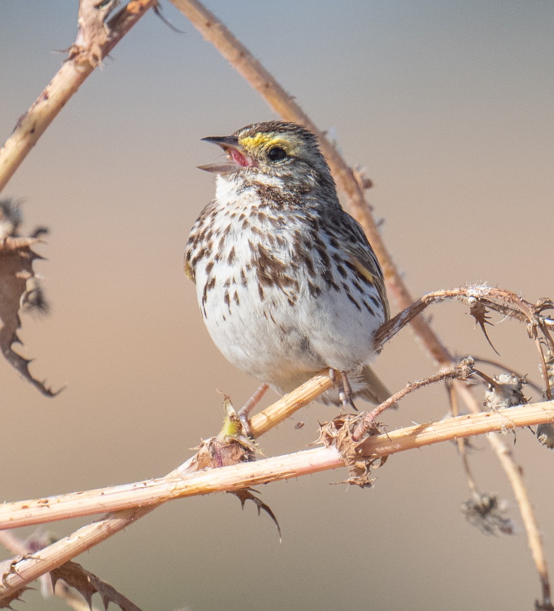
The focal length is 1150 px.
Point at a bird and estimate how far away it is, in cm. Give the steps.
Pixel: (287, 268)
Endpoints: (240, 131), (338, 404)
Size in the image = √((338 - 240)² + (404 - 131)²) = 290 px
Actual size ≈ 9.0 cm
Depth = focal length · actual size / size in the image = 1150 · 9.0 / 290 = 35.7 cm
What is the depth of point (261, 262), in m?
0.34
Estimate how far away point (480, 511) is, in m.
0.33
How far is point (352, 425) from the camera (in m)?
0.24
